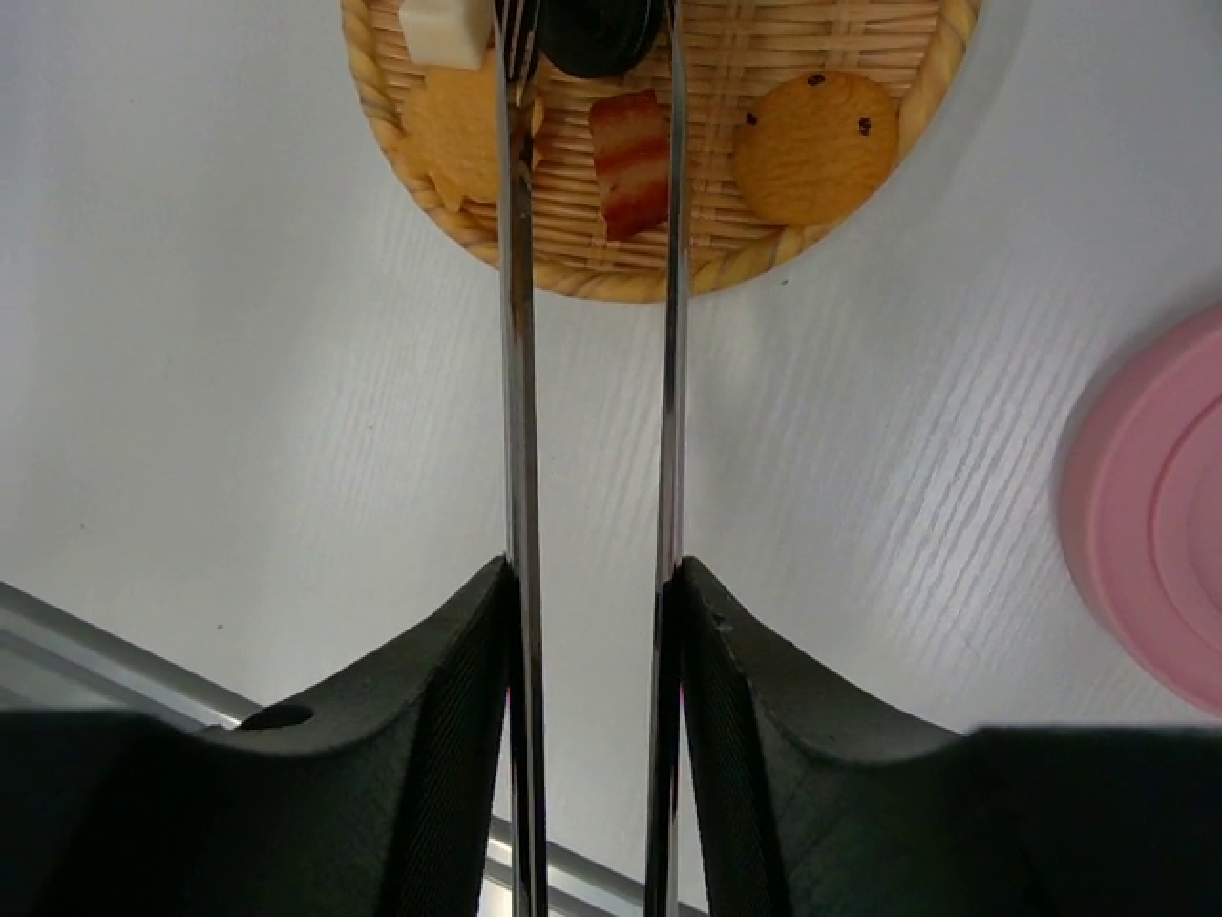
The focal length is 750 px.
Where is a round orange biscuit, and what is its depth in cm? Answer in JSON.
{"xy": [816, 142], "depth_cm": 19.1}
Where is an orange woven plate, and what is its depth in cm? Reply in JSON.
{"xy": [749, 46], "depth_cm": 20.6}
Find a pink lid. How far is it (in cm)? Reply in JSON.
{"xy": [1142, 469], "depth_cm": 19.5}
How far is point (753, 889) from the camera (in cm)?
6.7
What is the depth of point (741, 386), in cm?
23.5
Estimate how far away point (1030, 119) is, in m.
0.20
